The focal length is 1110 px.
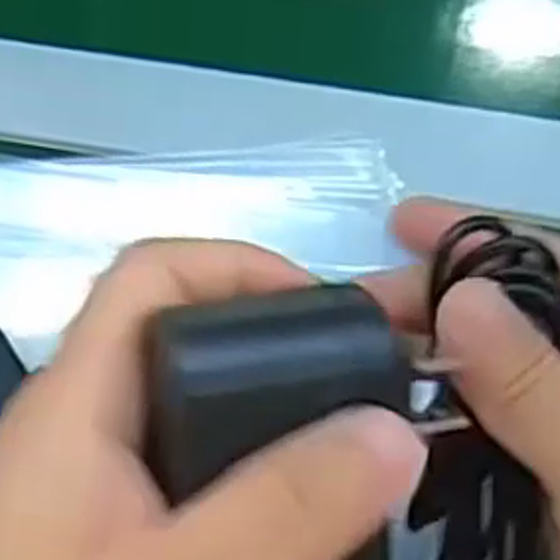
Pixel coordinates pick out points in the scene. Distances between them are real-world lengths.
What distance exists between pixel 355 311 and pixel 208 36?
696mm

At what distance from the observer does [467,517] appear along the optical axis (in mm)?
266

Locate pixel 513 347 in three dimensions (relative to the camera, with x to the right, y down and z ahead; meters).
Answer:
(0.047, 0.013, 0.225)

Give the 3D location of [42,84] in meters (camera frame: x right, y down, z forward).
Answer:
(-0.102, -0.084, 0.473)

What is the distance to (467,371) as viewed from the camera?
0.226m

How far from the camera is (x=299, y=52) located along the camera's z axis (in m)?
0.877

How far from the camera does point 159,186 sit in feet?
1.353

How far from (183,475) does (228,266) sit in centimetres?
4.4

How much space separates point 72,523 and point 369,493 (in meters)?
0.050

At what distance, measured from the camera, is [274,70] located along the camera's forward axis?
0.881 m

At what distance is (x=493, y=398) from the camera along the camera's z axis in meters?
0.223

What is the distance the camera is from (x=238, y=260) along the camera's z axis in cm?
21.9

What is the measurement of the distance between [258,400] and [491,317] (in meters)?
0.058

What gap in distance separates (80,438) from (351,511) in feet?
0.160

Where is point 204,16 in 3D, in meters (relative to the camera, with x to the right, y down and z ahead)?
(-0.059, -0.206, 0.859)

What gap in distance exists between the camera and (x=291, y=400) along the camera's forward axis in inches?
7.75

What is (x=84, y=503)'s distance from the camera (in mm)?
191
